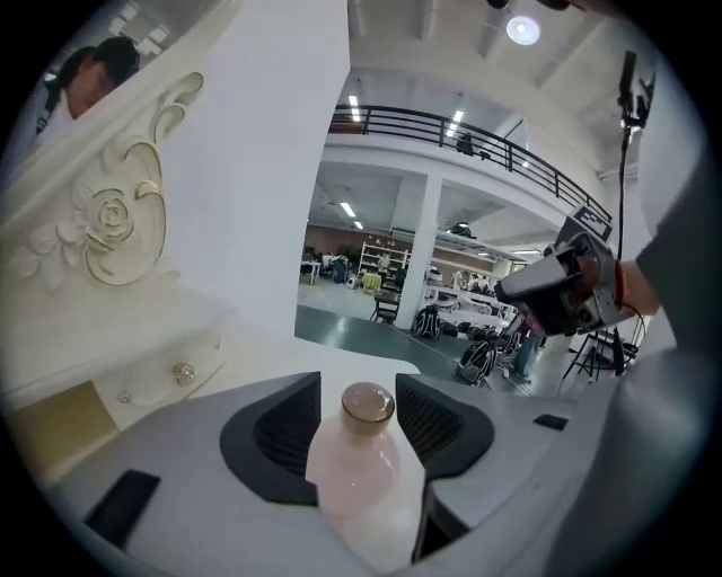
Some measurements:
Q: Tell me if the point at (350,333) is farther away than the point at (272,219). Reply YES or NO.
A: YES
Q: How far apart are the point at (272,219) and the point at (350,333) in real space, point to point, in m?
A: 2.01 metres
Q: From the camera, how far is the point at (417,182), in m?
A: 2.39 metres
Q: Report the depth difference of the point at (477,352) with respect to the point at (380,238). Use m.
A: -3.43 metres
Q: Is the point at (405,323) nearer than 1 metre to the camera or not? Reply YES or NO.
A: NO
